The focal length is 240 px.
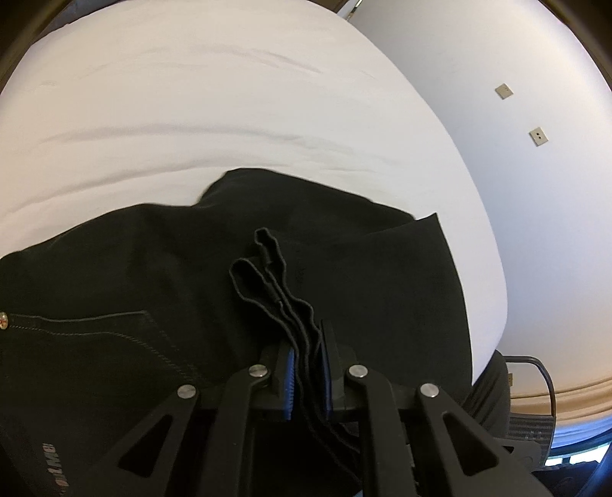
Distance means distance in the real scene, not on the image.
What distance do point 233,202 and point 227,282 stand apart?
1.89 inches

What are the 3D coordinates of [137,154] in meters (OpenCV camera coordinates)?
(-0.116, -0.074, 0.119)

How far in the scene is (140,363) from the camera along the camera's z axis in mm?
84

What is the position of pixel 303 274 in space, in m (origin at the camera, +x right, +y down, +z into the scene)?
(-0.001, 0.007, 0.134)

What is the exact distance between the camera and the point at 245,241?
0.126m

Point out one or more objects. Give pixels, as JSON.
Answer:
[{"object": "chair armrest", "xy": [536, 367]}, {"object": "white bed", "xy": [191, 115]}]

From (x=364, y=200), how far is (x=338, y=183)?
0.031m

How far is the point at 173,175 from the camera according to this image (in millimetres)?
132

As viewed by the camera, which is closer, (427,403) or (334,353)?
(427,403)

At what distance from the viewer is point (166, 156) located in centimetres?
13.1

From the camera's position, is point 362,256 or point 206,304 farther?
point 362,256

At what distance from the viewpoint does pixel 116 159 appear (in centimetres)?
11.0

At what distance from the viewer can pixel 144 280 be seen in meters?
0.098

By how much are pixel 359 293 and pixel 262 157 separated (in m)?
0.124

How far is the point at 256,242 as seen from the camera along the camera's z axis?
0.124m

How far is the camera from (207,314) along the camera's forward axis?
10.5cm

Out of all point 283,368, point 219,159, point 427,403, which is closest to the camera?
point 427,403

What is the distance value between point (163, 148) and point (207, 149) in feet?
0.109
